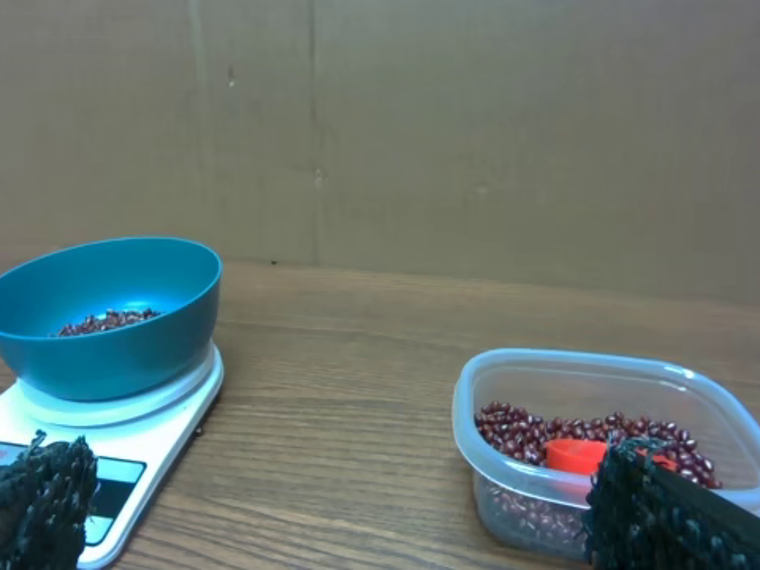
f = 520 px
* **hand lateral shift for the bowl located at (129, 274):** Left by 19.6 centimetres
* **lateral correction for the white scale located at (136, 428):** Left by 14.5 centimetres
* **depth at the bowl located at (129, 274):** 45.2 centimetres
* **camera depth of the white scale:** 34.8 centimetres
